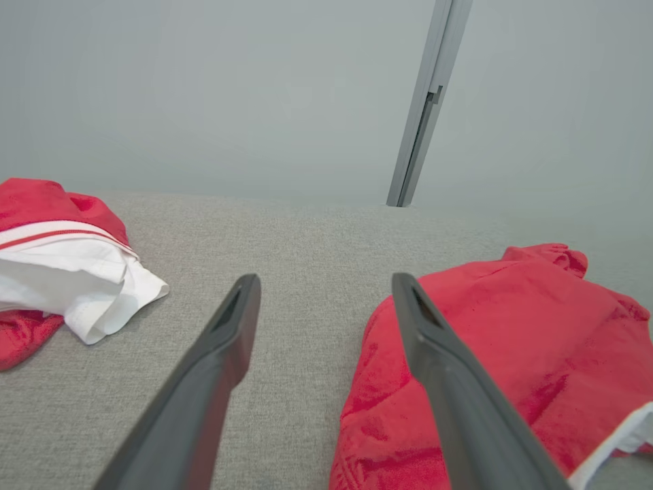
Of the surface at 84,429 and the surface at 505,293, nearest the camera position is the surface at 84,429.
In this image, the depth of the surface at 532,273 is roughly 25cm.
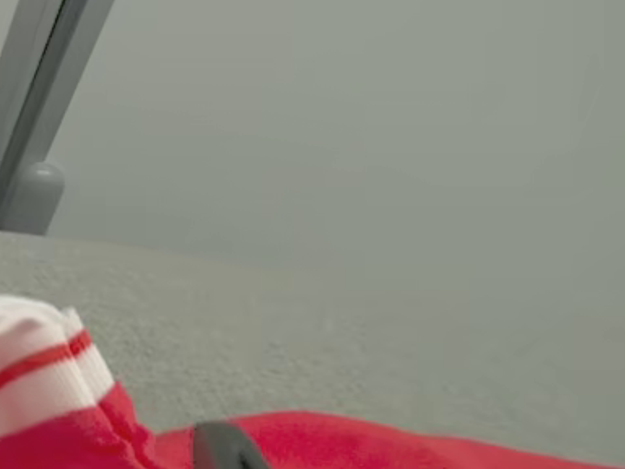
Of the surface at 155,221 and the surface at 210,341, nearest the camera position is the surface at 210,341.
In this image, the depth of the surface at 469,189 is roughly 85cm.
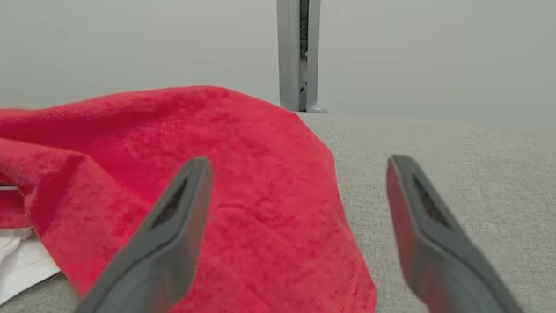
Of the surface at 183,37 and the surface at 460,277, nearest the camera position is the surface at 460,277.
In this image, the depth of the surface at 180,47 is roughly 70cm.
